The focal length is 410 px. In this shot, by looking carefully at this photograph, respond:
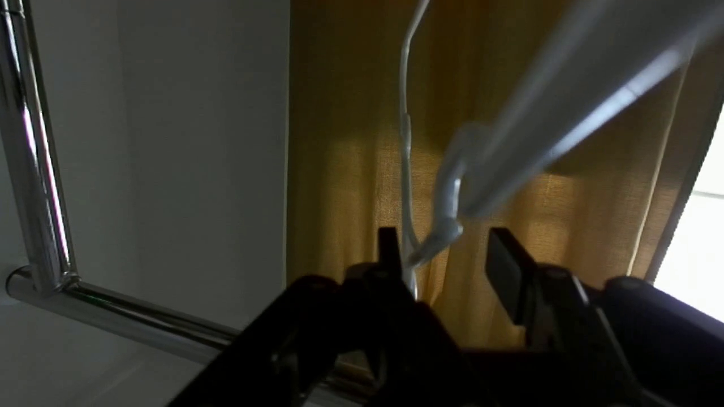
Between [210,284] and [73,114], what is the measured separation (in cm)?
74.2

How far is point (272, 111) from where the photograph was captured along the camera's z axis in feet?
4.13

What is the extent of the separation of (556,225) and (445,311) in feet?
1.18

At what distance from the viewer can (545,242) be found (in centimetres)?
98.3

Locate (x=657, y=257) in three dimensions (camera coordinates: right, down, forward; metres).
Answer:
(0.617, 0.110, 0.877)

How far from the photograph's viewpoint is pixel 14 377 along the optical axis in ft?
4.39

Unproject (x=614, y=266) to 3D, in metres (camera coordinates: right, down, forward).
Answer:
(0.534, 0.131, 0.889)

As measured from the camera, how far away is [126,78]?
1486 mm

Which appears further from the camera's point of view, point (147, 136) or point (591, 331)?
point (147, 136)

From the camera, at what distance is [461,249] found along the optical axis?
1.03m

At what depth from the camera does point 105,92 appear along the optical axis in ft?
4.78

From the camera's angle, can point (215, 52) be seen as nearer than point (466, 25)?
No

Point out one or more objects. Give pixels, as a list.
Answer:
- hanger [447, 229]

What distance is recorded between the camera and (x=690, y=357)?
9.9 centimetres

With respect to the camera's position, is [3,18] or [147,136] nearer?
[3,18]

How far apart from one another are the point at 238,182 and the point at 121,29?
2.229 feet

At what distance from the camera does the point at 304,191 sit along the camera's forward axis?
44.74 inches

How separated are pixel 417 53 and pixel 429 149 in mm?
215
